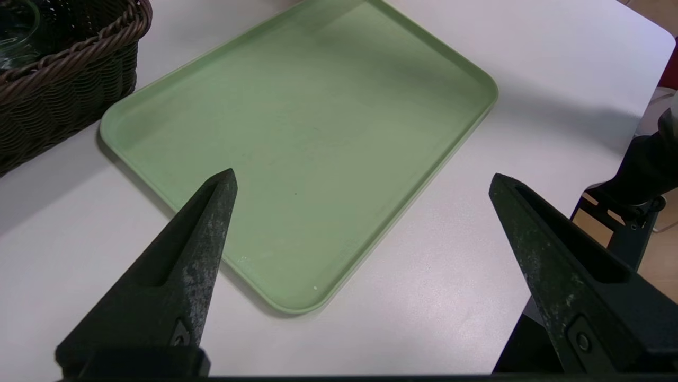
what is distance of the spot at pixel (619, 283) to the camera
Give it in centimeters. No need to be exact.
about 8 cm
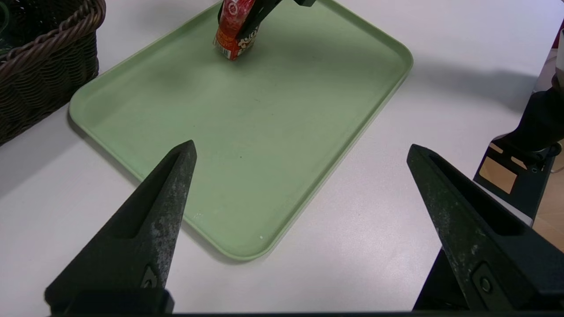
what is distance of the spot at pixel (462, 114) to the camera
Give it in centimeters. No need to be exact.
about 39 cm
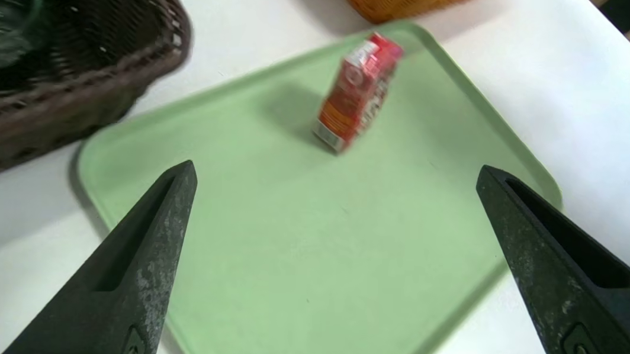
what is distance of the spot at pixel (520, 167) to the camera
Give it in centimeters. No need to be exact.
about 41 cm
